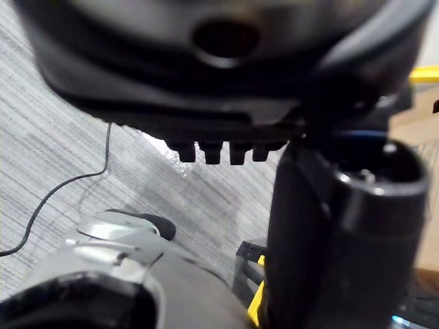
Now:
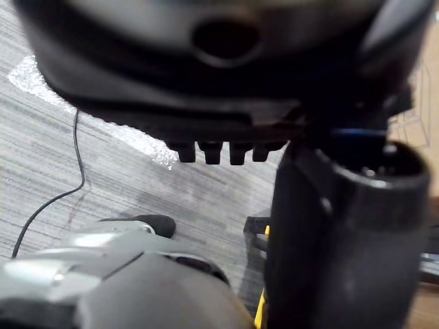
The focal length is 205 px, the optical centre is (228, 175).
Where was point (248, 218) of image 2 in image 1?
[243, 242]
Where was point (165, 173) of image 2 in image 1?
[178, 180]
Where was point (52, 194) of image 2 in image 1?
[74, 173]
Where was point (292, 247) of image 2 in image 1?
on the gripper
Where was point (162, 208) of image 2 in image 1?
[168, 212]
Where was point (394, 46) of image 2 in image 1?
on the gripper
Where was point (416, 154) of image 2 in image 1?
on the gripper
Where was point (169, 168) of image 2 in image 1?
[183, 176]
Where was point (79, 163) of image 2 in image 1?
[106, 152]
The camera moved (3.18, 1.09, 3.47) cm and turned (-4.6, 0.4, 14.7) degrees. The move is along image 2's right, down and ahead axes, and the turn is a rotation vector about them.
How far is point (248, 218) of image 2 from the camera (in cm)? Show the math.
Same point in image 1: (243, 242)
Lens distortion: small
Corrected for the turn = (243, 242) rotated by (4.6, -0.4, -14.7) degrees = (255, 219)
Shift in x = 255 - 248 = 7 px, too small to triangulate
Depth by eye ≈ 71.1 cm
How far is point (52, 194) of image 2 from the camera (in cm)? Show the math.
Same point in image 1: (74, 173)
Lens distortion: small
Corrected for the turn = (74, 173) rotated by (4.6, -0.4, -14.7) degrees = (75, 196)
Shift in x = 75 - 52 = 23 px
Pixels from centre = 75 - 228 = -153 px
Depth = (focal length * move right - pixels from centre * move ahead) / shift = (205 * 3.18 - (-153) * 3.47) / 23 = (651.9 - (-530.91)) / 23 = 1182.81 / 23 = 51.4 cm
